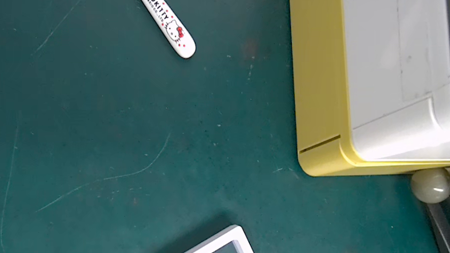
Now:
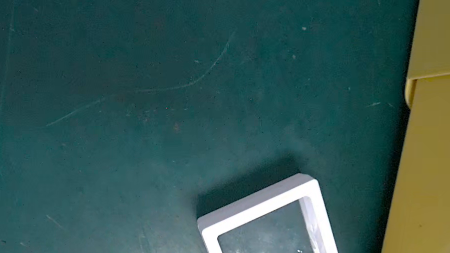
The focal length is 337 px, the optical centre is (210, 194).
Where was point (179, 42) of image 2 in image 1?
[132, 144]
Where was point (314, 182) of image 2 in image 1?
[239, 227]
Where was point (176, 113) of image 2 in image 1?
[134, 192]
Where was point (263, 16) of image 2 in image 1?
[189, 121]
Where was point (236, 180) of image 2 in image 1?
[183, 235]
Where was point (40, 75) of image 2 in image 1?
[34, 176]
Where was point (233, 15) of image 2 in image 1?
[168, 122]
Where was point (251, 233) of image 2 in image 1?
out of view
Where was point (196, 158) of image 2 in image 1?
[152, 222]
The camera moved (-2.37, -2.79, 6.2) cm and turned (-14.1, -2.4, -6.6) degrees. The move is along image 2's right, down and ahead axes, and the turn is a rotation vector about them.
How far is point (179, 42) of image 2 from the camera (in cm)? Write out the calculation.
Match in image 1: (132, 144)
Lens distortion: small, but non-square pixels can throw off triangulation
Depth by eye ≈ 17.3 cm
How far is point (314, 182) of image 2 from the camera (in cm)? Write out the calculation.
Match in image 1: (239, 227)
Lens distortion: small
Without the rotation = (239, 227) rotated by (14.1, 2.4, 6.6) degrees = (254, 148)
Parallax in x = 254 - 314 = -60 px
Pixels from centre = 254 - 210 = 44 px
Depth = (focal length * move right - pixels from centre * move ahead) / parallax = (337 * (-2.37) - 44 * 6.2) / (-60) = (-798.69 - 272.8) / (-60) = -1071.49 / (-60) = 17.9 cm
